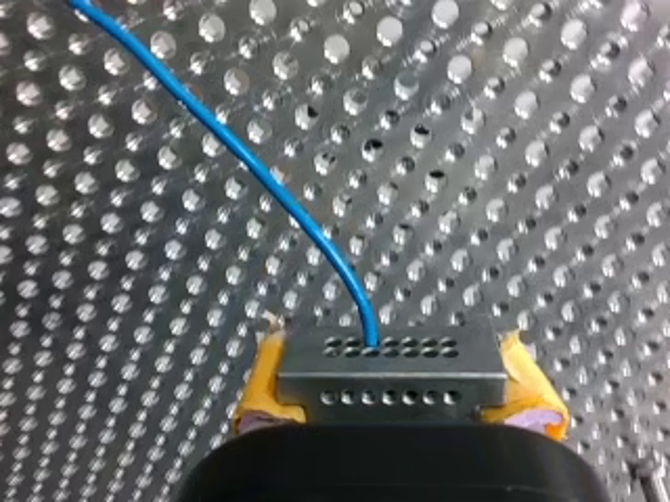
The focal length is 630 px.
Question: Need depth of the spot at pixel (654, 145) from the camera.
Answer: approx. 23.0 centimeters

Question: Checking: how far is the spot at pixel (262, 293) from my camera right now?
Answer: approx. 29.4 centimeters

Question: The spot at pixel (666, 195) from the spot at pixel (63, 105), distance?
Answer: approx. 23.9 centimeters

